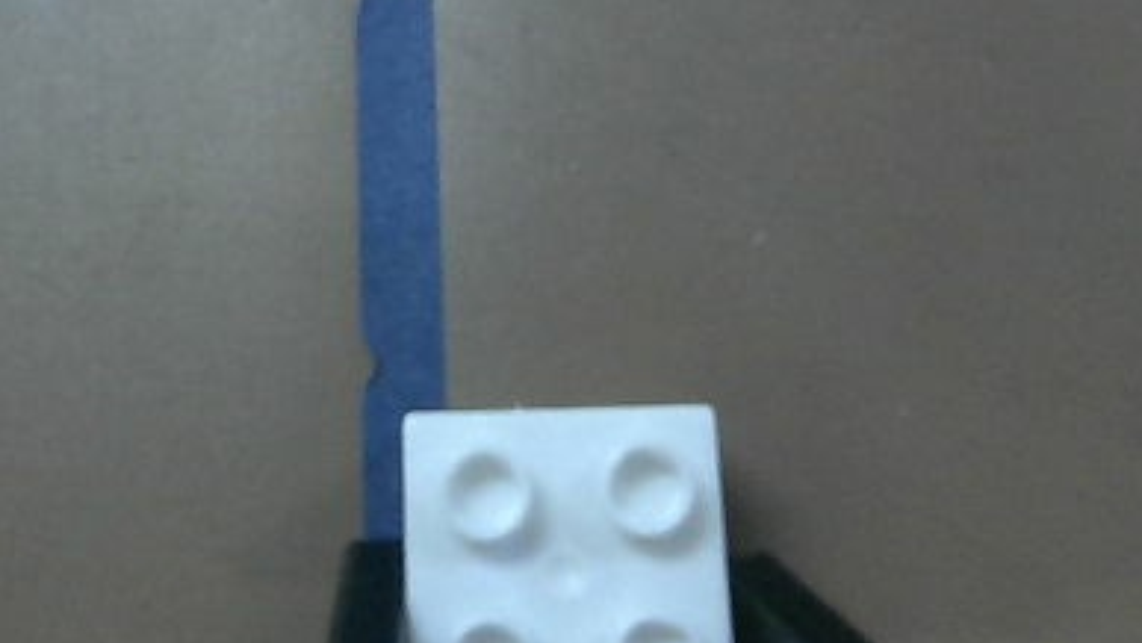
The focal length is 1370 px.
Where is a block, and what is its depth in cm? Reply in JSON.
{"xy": [565, 529], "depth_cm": 13.8}
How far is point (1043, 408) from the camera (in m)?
0.153
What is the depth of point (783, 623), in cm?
13.4
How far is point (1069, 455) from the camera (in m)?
0.152
